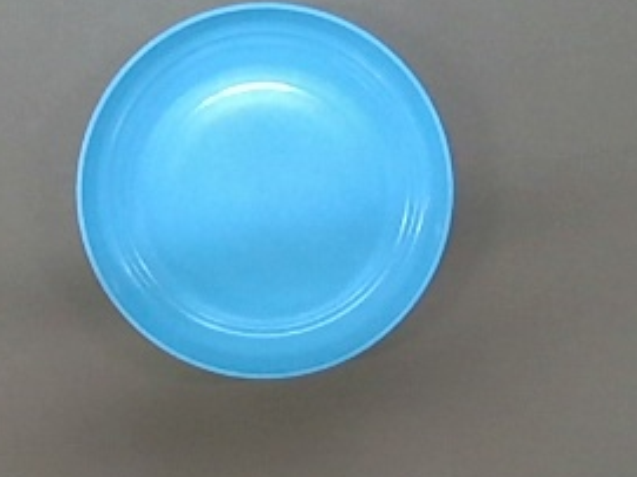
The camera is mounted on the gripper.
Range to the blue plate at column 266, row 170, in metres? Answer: 0.493 metres or so.
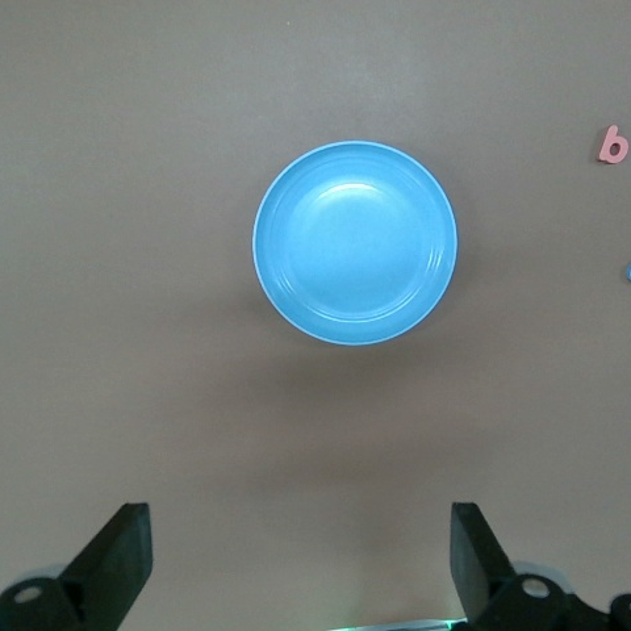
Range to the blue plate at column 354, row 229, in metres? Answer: 0.507 metres or so.
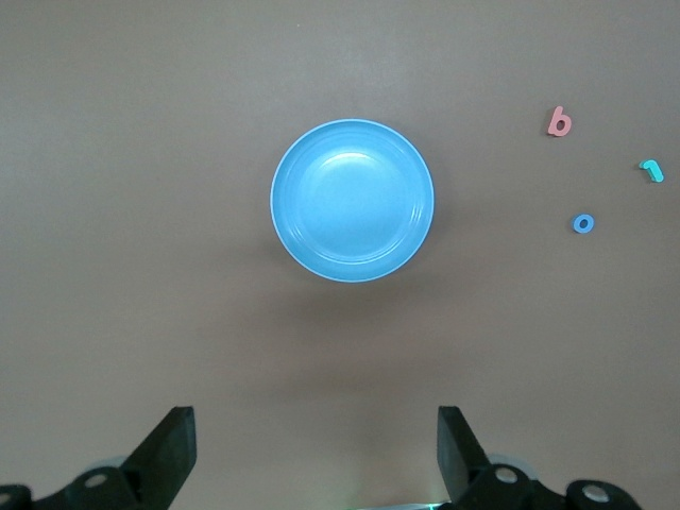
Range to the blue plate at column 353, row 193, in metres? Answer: 0.513 metres or so.
